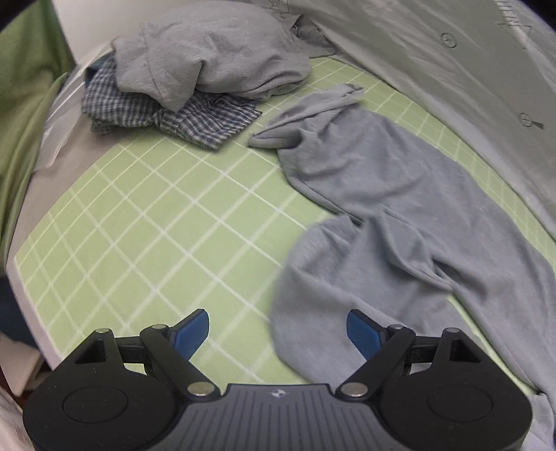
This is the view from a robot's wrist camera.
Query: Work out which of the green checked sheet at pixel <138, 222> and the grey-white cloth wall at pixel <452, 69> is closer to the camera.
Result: The green checked sheet.
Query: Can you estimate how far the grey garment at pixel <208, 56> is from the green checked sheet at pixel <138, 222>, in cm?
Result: 20.3 centimetres.
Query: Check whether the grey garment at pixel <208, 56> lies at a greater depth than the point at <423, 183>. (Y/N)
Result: N.
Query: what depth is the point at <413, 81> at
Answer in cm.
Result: 36.3 centimetres.
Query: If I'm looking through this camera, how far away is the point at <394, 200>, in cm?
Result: 28.6 centimetres.
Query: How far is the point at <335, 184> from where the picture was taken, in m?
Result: 0.272 metres.
